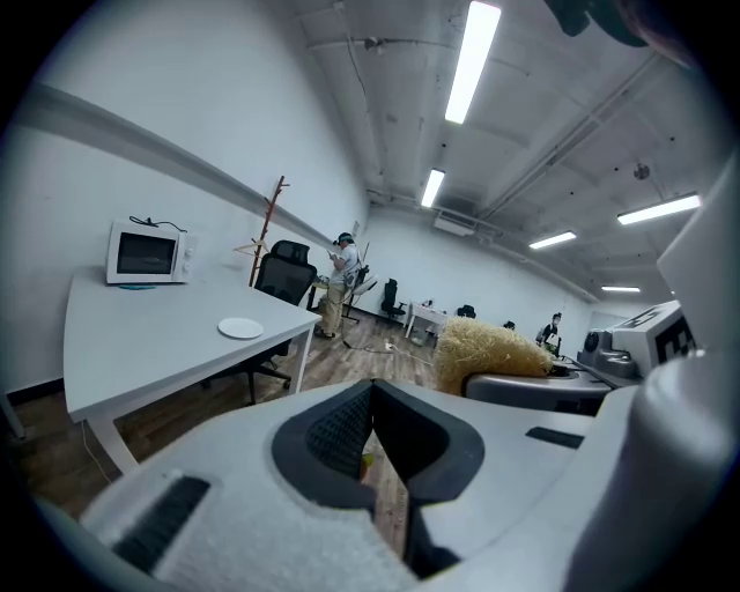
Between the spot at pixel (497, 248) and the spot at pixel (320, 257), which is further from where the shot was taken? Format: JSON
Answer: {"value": "spot at pixel (497, 248)"}
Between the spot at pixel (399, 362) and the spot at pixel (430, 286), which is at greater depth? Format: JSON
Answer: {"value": "spot at pixel (430, 286)"}
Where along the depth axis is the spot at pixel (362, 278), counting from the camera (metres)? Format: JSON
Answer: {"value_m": 2.36}
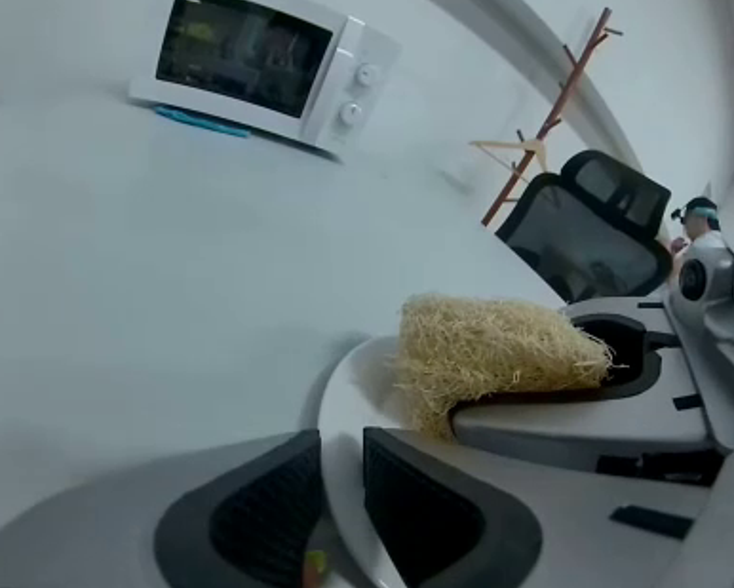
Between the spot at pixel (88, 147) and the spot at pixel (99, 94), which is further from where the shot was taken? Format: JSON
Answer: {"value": "spot at pixel (99, 94)"}
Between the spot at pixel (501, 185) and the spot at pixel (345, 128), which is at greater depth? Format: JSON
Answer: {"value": "spot at pixel (501, 185)"}
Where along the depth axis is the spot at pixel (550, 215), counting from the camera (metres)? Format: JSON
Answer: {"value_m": 0.84}
